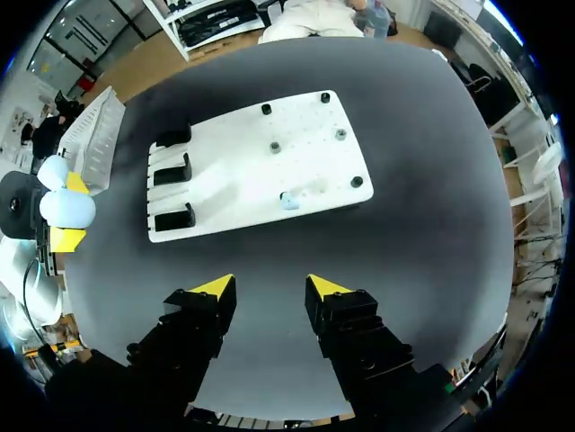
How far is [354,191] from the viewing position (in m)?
0.199

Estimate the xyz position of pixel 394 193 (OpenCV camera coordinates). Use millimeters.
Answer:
(141, -19, 197)

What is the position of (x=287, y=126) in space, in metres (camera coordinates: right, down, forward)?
(0.012, -0.104, 0.222)

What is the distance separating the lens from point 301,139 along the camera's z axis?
21.6 cm

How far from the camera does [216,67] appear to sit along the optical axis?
0.892 feet

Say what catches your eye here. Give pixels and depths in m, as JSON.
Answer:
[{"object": "white board", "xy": [296, 176], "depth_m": 0.210}, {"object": "small pale earbud", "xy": [288, 199], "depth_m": 0.198}]

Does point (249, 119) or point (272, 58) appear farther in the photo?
point (272, 58)

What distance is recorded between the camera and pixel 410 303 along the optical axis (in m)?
0.173

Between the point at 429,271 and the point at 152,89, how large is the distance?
0.606m

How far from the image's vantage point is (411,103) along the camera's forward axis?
210mm

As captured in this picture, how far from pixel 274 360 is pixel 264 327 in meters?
0.054

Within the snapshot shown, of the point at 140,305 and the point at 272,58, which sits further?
the point at 272,58

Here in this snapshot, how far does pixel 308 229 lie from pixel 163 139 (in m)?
0.231

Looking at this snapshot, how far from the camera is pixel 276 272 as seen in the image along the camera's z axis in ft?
0.666

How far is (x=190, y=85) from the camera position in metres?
0.274

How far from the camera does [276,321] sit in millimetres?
194

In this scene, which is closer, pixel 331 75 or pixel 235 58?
pixel 331 75

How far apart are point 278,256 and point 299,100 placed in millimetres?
202
